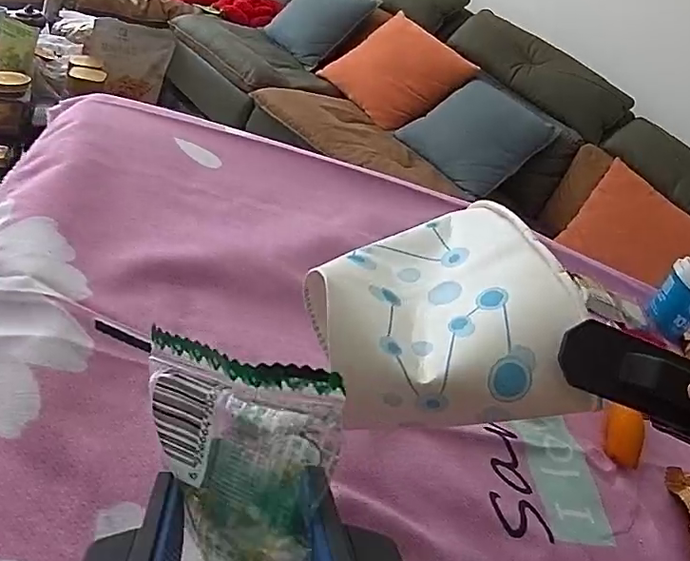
1. Straight-line distance, the spot @ [193, 259] to the squashed white paper cup @ [441, 333] in centimetres? Answer in a sentence.
The 3D distance between the spot @ [193, 259] and the squashed white paper cup @ [441, 333] comes to 14.8 centimetres.
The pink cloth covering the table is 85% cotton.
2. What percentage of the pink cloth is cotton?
85%
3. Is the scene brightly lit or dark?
Brightly lit
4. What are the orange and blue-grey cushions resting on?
The cushions are resting on the sofa.
5. Kindly provide the distance between pixel [515, 30] and pixel [265, 9]. (in centimetres) Answer in a sentence.
Measured in 3D, the distance from pixel [515, 30] to pixel [265, 9] is 106.7 centimetres.
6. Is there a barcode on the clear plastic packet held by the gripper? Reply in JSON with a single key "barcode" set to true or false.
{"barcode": true}
7. Does the squashed white paper cup @ [441, 333] lie beyond 22 centimetres of the camera?
No.
